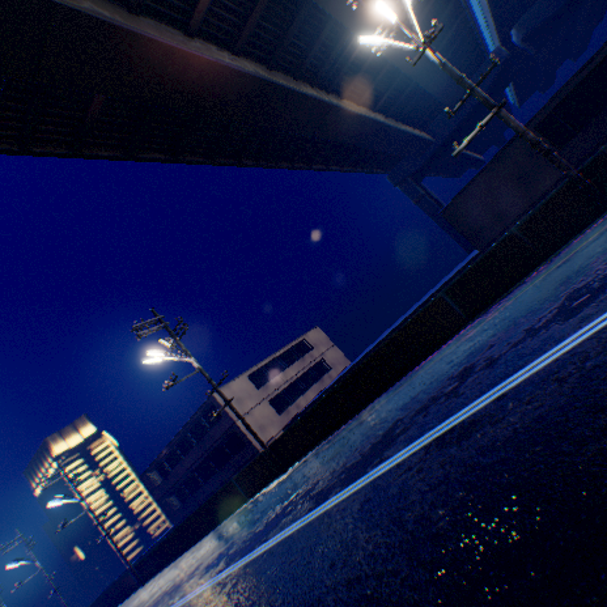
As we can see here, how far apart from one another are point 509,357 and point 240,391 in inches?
1251

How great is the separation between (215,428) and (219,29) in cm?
2934

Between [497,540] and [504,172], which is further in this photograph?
[504,172]

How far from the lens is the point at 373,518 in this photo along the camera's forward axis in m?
5.64

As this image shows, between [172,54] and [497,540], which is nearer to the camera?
[497,540]

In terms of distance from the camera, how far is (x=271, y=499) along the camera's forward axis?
1490 centimetres

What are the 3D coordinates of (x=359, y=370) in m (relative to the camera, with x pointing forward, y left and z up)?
(15.87, -2.08, -2.53)

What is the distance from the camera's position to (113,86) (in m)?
12.6

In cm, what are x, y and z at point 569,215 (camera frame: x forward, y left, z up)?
(1151, -727, 243)

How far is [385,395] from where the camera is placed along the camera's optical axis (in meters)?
14.6

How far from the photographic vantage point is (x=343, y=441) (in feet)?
43.5

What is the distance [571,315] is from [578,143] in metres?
17.5

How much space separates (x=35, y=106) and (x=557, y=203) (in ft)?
51.7

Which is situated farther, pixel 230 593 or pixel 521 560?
pixel 230 593

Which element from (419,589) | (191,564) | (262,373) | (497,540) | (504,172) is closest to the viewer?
(497,540)

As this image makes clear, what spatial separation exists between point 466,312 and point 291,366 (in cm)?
3093

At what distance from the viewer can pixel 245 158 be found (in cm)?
2385

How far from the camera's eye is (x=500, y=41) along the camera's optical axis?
43470 millimetres

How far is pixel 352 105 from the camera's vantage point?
27513 millimetres

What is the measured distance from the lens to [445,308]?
45.1ft

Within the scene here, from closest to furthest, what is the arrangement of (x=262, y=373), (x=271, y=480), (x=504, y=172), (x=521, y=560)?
(x=521, y=560), (x=271, y=480), (x=504, y=172), (x=262, y=373)

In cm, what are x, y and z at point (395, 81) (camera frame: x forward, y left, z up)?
(2952, -652, 1577)

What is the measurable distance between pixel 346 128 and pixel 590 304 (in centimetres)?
2345
